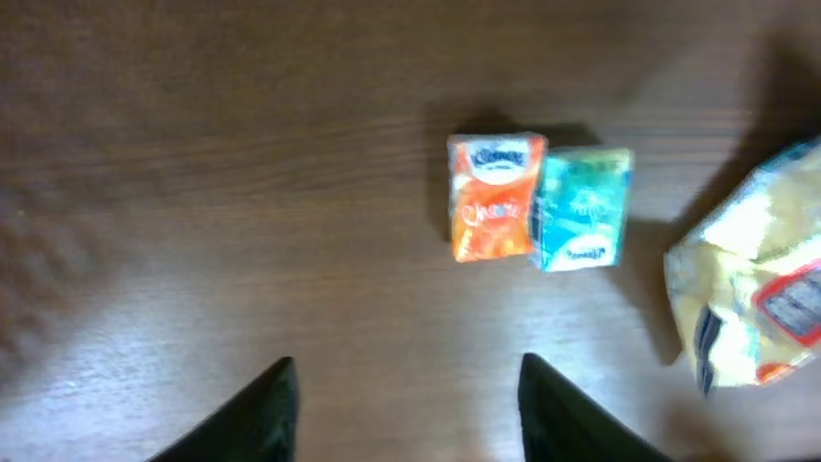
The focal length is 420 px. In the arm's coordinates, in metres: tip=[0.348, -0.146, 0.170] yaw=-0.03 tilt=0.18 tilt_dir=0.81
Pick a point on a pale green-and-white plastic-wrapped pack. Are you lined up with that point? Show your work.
Pale green-and-white plastic-wrapped pack: at (742, 267)
Spot straight below the gripper: (377, 195)
Gap right in the image ~ 0.254 m
Gap up in the image ~ -0.050 m
Image right, in the arm's axes = (cos(yaw), sin(yaw)) = (cos(-0.03), sin(-0.03)) = (1.000, -0.030)
Image up, in the arm's axes = (-sin(yaw), cos(yaw)) = (0.030, 1.000)
Move = gap right * image right + gap up * image up = 0.254 * (1.000, -0.030) + (-0.050) * (0.030, 1.000) = (0.253, -0.058) m
Target = tip + move = (0.348, -0.146) + (0.253, -0.058) = (0.601, -0.204) m
Distance to move = sqrt(0.253**2 + (-0.058)**2) = 0.260 m
Lined up (within 0.02 m)? 0.260 >= 0.02, so no
